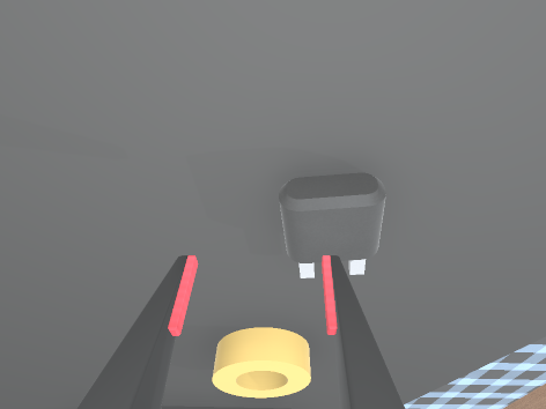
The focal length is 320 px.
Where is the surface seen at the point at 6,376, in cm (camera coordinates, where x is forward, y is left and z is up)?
(24.7, 18.6, -12.0)

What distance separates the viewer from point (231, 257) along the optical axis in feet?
0.501

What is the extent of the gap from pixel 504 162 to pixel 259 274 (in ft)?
0.378

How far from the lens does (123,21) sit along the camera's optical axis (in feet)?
0.283

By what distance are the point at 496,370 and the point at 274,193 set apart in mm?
248

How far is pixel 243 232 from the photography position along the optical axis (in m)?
0.141

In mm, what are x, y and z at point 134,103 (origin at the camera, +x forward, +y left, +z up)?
(102, 42, 31)

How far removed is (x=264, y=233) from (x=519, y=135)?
0.103m

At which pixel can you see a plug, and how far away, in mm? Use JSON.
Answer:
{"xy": [332, 218], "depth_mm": 110}

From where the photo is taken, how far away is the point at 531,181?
4.66 inches

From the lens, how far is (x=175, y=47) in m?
0.090

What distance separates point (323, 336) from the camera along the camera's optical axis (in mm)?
206

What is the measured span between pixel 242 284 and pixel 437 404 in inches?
10.22

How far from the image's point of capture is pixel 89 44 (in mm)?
91

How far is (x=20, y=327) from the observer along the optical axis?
19.9 cm
